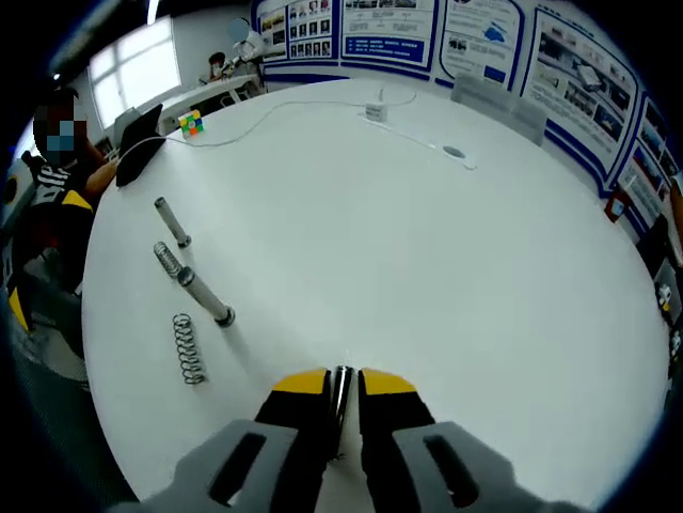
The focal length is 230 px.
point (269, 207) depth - 21 cm.
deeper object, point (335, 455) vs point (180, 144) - Point (180, 144).
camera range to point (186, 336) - 13 cm.
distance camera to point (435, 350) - 14 cm.
